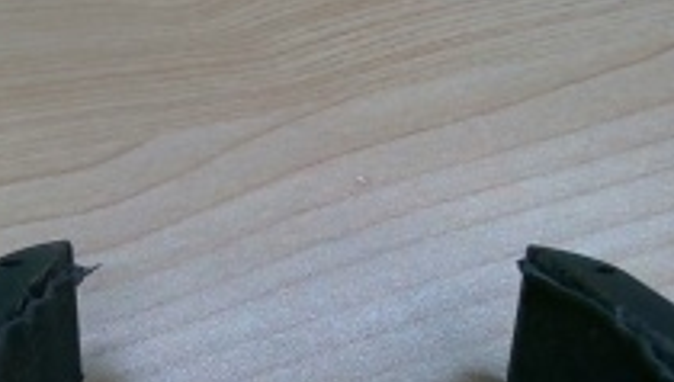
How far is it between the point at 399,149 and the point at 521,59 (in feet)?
0.123

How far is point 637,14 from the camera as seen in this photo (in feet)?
0.551

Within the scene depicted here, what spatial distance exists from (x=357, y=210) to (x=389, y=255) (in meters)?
0.010

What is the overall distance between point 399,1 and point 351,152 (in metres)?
0.046

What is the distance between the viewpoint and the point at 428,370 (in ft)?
0.356

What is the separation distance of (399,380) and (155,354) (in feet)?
0.124

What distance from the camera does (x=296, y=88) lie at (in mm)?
143

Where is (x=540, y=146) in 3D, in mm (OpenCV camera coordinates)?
(38, -8, 140)

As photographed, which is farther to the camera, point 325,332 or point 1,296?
point 325,332

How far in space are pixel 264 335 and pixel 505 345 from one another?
0.124 feet

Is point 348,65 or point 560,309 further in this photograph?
point 348,65

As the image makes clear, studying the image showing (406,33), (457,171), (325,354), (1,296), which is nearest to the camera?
(1,296)

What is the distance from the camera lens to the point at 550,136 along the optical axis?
0.466 ft

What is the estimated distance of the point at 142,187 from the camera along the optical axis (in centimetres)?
12.3

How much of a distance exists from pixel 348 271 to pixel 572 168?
0.049 m

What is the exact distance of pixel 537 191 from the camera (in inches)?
5.25

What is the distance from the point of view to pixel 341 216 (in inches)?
4.90

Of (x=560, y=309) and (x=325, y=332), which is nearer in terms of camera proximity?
(x=560, y=309)

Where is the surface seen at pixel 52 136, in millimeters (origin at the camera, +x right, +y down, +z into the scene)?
(-54, -11, 128)

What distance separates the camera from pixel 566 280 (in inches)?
3.38

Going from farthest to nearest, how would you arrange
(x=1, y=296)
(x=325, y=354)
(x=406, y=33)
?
1. (x=406, y=33)
2. (x=325, y=354)
3. (x=1, y=296)

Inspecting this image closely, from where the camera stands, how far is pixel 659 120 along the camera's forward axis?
0.148 meters

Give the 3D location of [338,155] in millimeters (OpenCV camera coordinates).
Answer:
(0, -6, 133)
